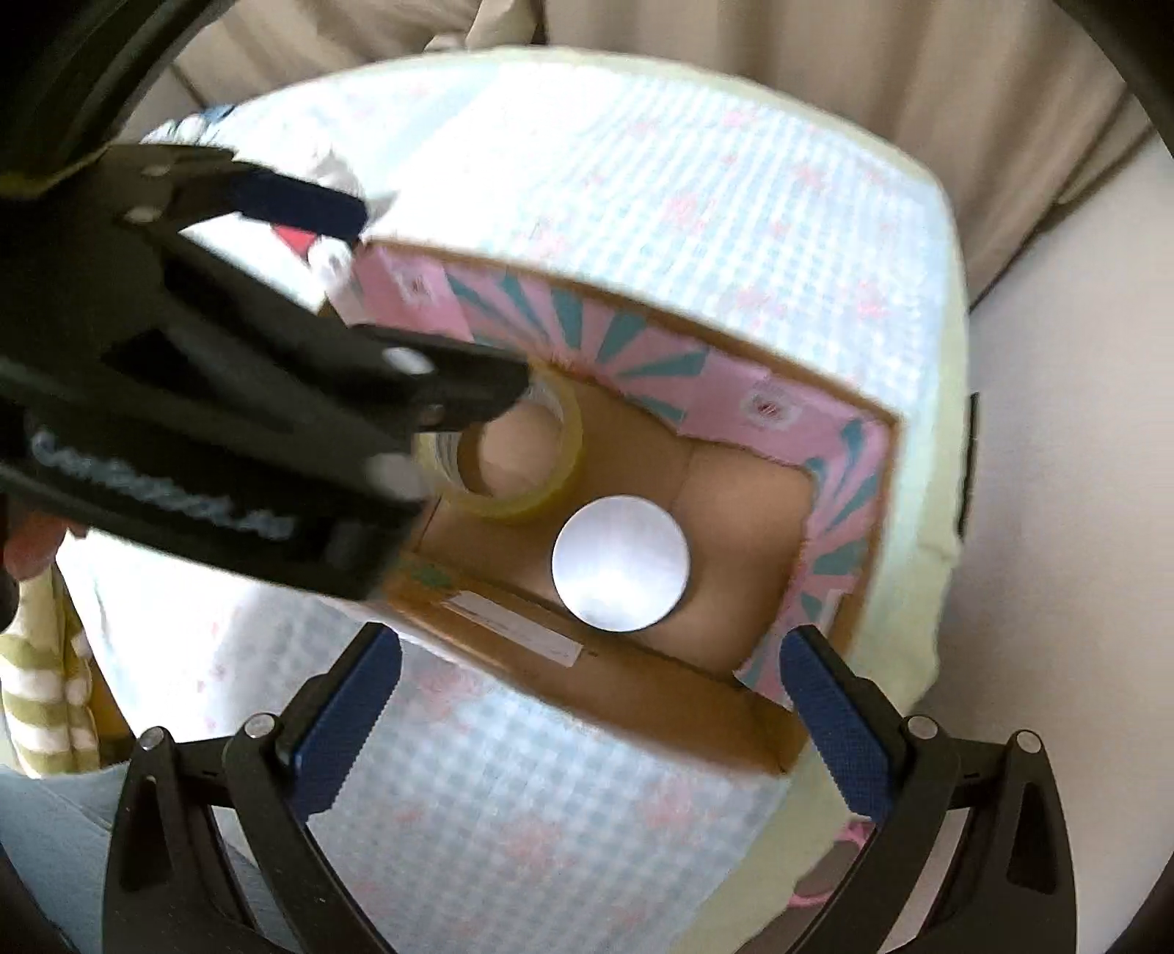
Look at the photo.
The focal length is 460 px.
I need the width of the white round lid at (x=621, y=563).
0.065 m
The white round lid at (x=621, y=563) is how far from the camera?
0.208 m
How far is the cardboard box at (x=661, y=683) located from the white round lid at (x=621, y=563)?
0.058 m
